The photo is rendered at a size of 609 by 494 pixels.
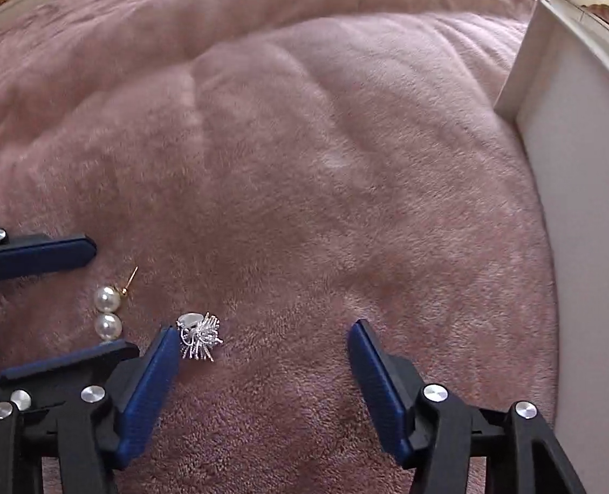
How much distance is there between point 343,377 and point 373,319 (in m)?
0.03

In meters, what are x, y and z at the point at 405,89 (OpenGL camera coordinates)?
(0.064, 0.095, -0.180)

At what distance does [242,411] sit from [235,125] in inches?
5.31

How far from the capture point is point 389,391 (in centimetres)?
8.1

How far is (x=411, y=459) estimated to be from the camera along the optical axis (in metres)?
0.06

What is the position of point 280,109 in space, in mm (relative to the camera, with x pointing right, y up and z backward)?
(-12, 74, -168)

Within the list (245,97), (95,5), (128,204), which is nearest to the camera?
(128,204)

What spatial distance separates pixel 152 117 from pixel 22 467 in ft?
0.59

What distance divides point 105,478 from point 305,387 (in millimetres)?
80

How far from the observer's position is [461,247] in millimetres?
141

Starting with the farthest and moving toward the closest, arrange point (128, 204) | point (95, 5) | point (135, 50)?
point (95, 5)
point (135, 50)
point (128, 204)

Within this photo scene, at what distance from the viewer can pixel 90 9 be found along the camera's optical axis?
0.37 meters

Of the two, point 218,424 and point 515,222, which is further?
point 515,222

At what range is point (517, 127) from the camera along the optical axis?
0.649 ft

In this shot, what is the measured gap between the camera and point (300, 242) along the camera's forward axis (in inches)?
5.45

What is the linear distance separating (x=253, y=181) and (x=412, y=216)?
2.94 inches

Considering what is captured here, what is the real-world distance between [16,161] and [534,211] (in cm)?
32.4

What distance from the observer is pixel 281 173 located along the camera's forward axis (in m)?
0.15

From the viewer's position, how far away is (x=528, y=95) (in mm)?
176

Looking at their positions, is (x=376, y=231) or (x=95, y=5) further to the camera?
(x=95, y=5)

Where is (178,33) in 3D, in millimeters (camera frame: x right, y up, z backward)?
(-94, 168, -207)

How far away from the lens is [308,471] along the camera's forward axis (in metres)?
0.10

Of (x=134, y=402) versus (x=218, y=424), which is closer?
(x=134, y=402)
